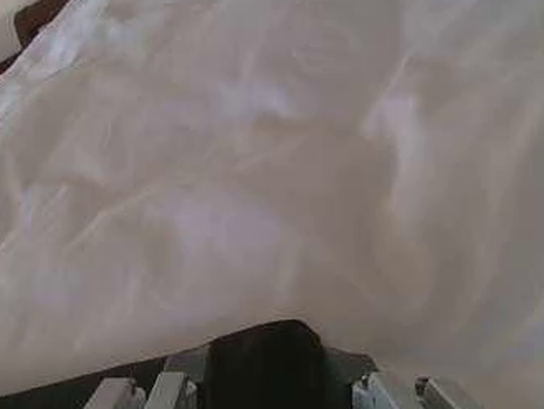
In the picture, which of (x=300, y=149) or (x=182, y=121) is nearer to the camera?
(x=300, y=149)

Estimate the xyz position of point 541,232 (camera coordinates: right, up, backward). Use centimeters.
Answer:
(8.5, -0.9, -21.0)

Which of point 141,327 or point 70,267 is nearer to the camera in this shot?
point 141,327

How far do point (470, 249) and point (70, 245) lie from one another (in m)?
0.232

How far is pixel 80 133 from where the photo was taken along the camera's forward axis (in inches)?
19.96

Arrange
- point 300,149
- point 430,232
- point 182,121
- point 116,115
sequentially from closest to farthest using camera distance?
1. point 430,232
2. point 300,149
3. point 182,121
4. point 116,115

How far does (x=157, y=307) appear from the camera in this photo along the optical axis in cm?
28.4

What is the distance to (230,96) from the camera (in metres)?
0.426

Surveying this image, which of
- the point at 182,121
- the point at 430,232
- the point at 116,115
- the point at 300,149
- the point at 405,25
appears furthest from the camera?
the point at 116,115

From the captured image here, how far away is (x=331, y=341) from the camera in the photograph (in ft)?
0.747

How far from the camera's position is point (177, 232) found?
32.1cm

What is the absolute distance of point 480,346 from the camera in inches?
7.69

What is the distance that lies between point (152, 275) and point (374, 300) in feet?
0.386

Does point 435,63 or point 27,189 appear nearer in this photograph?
point 435,63

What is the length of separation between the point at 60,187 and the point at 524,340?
34.5cm

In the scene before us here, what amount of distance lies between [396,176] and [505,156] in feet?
0.157

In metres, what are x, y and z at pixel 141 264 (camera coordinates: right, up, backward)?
(-0.064, -0.029, -0.315)

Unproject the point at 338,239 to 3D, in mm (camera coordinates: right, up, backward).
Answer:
(26, -14, -263)

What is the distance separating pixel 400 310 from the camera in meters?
0.221

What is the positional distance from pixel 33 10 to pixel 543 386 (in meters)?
1.834

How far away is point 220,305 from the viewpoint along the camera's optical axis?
0.265 metres

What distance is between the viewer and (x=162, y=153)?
41.4 cm

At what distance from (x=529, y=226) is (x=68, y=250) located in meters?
0.249
